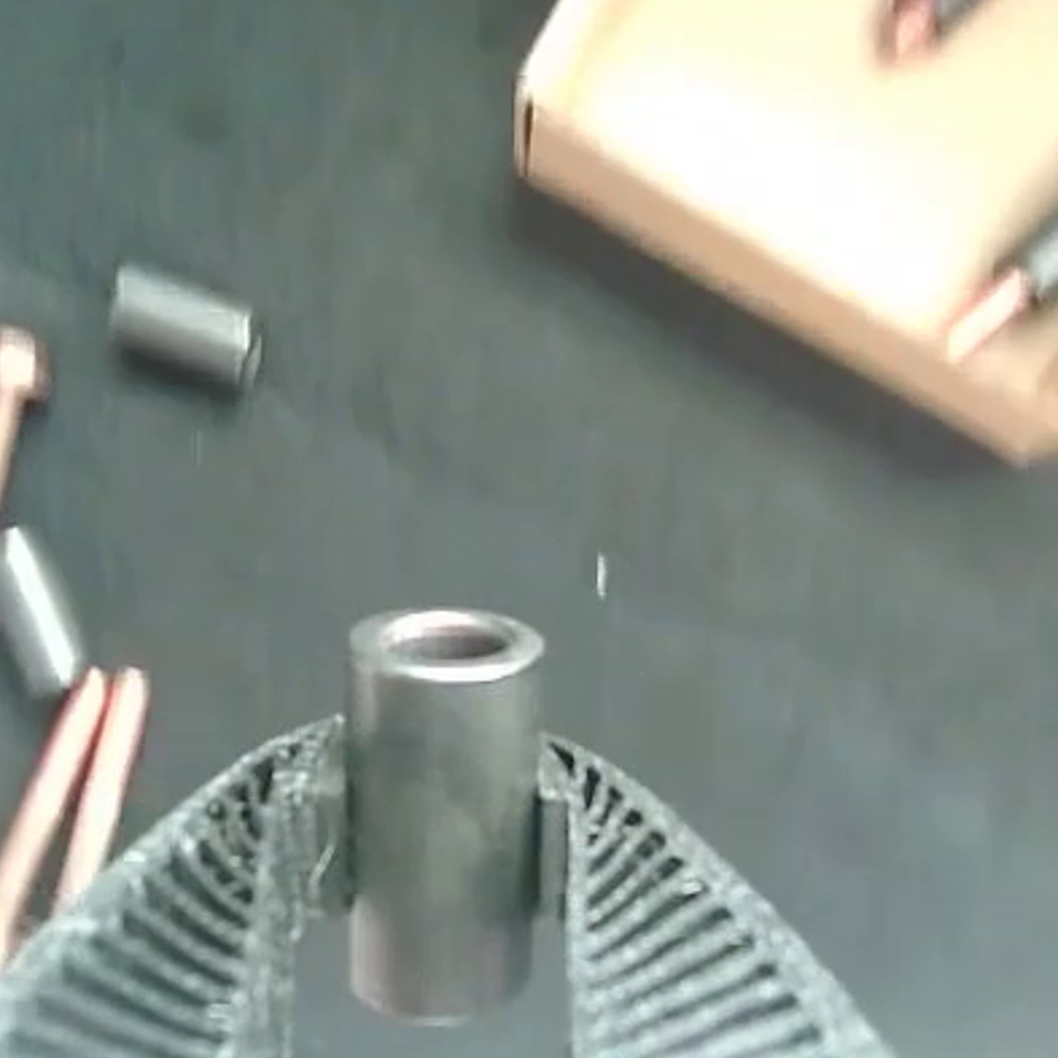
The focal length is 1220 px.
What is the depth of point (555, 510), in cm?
31.1
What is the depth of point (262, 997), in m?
0.095
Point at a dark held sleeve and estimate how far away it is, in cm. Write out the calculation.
Position in the image: (445, 808)
Edges: (437, 1021), (444, 612)
Apparent span = √((444 − 437)² + (1021 − 612)²) = 409 px
True span ≈ 4.2 cm
Distance from the camera = focal length × true span / apparent span = 1220 × 4.2 / 409 = 12.5 cm
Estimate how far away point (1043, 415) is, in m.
0.271
